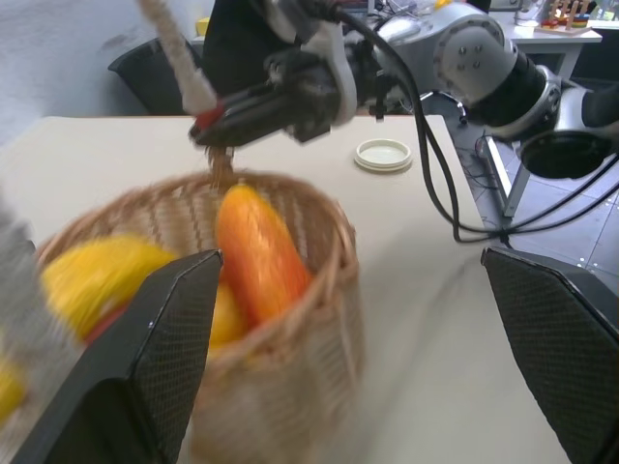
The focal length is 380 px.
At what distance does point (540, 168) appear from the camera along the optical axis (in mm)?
342

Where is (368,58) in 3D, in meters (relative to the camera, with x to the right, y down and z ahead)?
(0.043, -0.127, 0.274)

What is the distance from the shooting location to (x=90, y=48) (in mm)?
869

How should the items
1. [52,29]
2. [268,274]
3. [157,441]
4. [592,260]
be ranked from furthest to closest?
[592,260]
[52,29]
[268,274]
[157,441]

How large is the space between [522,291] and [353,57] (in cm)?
23.5

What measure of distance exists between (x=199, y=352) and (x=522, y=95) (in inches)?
12.86

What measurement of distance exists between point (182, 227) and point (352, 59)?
186mm

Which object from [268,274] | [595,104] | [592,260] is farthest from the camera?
[592,260]

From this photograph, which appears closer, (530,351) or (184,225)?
(530,351)

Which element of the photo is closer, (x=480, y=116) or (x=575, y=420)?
(x=575, y=420)

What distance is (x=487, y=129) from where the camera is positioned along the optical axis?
0.34m

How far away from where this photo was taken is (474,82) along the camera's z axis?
0.29 metres

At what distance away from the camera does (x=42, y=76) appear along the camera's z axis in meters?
0.78

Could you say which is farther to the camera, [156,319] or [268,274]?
[268,274]

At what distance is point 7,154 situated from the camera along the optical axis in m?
0.68

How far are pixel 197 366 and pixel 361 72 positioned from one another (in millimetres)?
255

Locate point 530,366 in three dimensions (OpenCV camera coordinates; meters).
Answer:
(0.048, 0.029, 0.082)

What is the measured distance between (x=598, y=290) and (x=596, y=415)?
0.070ft

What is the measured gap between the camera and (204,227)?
12.52 inches

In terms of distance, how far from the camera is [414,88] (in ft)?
0.89

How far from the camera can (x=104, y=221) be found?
0.28 meters

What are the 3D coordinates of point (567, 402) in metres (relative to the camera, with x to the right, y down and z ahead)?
(0.048, 0.031, 0.070)

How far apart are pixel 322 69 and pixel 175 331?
22.9 centimetres
